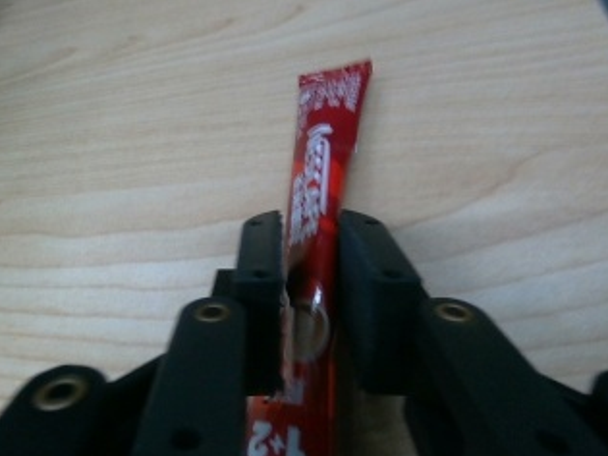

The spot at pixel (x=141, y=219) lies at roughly 14 cm from the camera.
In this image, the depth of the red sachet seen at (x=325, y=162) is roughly 11 cm.
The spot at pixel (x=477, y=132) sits 14 cm from the camera.
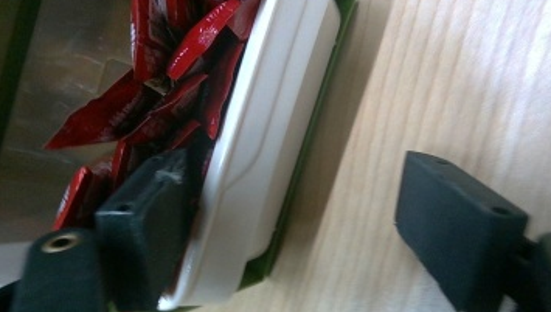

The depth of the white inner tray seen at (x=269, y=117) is 10 cm.
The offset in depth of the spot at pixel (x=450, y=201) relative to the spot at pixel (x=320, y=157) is -8 cm.
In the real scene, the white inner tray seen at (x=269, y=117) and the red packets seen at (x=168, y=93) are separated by 3 cm, point to point.
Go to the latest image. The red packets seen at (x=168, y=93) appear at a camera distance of 9 cm.
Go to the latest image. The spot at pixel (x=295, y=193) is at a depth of 16 cm.
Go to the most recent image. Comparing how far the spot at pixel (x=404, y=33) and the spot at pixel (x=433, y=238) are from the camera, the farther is the spot at pixel (x=404, y=33).
